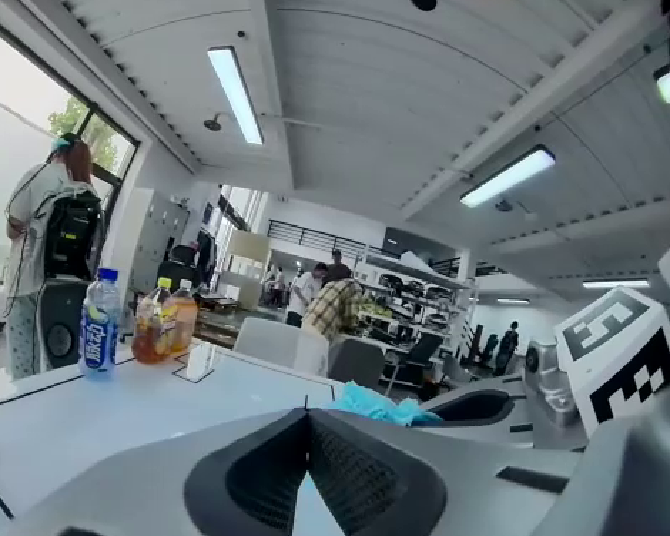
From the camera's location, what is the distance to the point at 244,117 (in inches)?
71.01

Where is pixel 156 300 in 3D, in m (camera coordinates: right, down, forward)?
(-0.400, 0.060, 0.384)

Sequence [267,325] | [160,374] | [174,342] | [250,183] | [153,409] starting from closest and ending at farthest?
1. [153,409]
2. [160,374]
3. [174,342]
4. [267,325]
5. [250,183]

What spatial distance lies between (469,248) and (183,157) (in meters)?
5.24

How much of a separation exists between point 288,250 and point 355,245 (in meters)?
1.49

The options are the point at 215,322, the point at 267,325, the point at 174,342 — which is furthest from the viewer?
the point at 215,322

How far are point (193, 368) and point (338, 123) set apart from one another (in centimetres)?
258.5

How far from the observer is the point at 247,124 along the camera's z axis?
1.91 meters

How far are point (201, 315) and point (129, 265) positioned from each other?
4.774 feet

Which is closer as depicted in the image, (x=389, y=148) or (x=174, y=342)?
(x=174, y=342)

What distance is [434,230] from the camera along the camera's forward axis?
12.627ft

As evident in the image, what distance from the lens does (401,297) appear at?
121.87 inches

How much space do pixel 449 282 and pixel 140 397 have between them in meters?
3.83

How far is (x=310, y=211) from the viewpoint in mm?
4908

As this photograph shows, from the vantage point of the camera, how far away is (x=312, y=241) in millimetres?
4770

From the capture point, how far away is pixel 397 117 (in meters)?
1.96

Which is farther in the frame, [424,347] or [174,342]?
[424,347]

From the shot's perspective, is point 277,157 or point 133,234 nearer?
point 133,234

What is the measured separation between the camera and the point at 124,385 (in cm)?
24.6

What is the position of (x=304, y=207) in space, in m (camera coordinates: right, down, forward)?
(-0.677, -1.398, 4.900)

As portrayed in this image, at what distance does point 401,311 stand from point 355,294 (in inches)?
58.90

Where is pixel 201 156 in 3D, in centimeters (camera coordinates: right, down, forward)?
(-222.2, -204.0, 319.9)

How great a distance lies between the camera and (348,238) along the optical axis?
4927 mm
